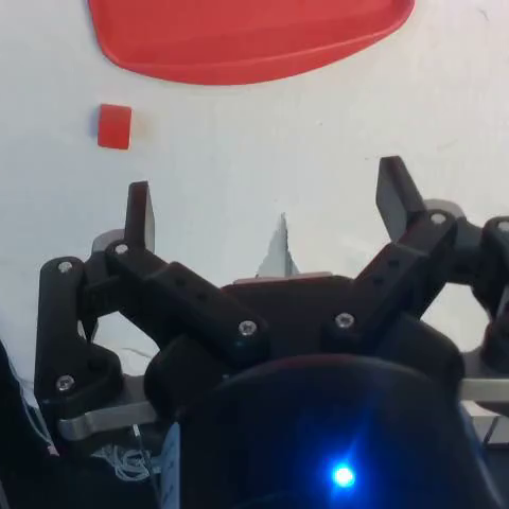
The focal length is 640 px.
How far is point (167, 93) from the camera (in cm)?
59.6
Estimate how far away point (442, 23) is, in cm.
54.5
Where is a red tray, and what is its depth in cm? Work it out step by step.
Pixel: (248, 37)
Edges: (98, 42), (375, 42)
Span in the image = 375 - 98 = 277 px
Real span: about 22.9 cm
Depth = focal length * real span / span in the image = 640 * 22.9 / 277 = 52.9 cm
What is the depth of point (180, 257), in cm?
75.5
